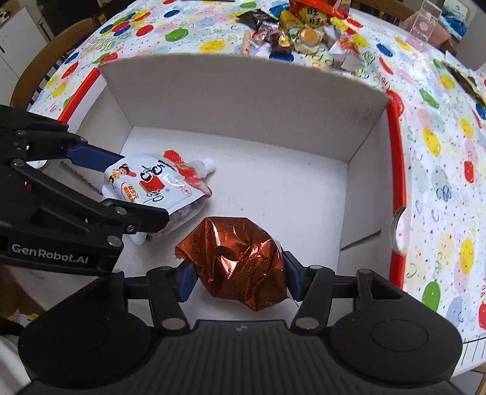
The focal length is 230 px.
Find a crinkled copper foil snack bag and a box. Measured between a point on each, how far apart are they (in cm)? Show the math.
Crinkled copper foil snack bag: pixel (239, 261), depth ~ 12.7 cm
Box: pixel (243, 100), depth ~ 19.1 cm
Gap across the image ~ 12.5 cm
Depth gap = 19.1 - 12.7 = 6.4 cm
Straight-line distance = sqrt(gap across the image**2 + depth gap**2) = sqrt(12.5**2 + 6.4**2) = 14.0 cm
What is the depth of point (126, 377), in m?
0.033
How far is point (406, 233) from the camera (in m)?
0.202
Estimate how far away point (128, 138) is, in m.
0.255
